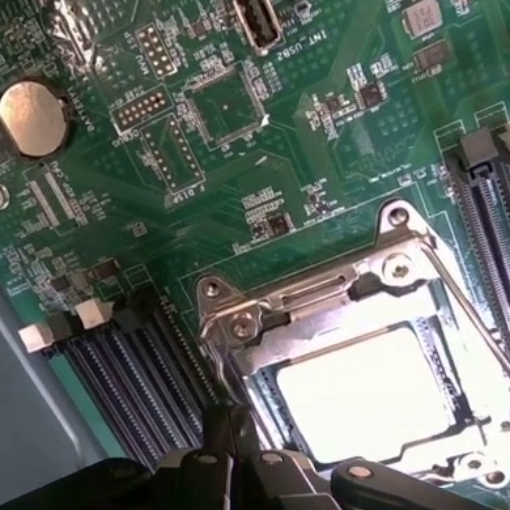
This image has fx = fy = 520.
(1) If a scanner swept across the photo starting from its right edge, which would it reach first, the cpu or the round coin battery at pixel (x=30, y=119)?
Solution: the cpu
(2) When passing the round coin battery at pixel (x=30, y=119) over to the cpu, does the object travel rightward in the photo?
Solution: yes
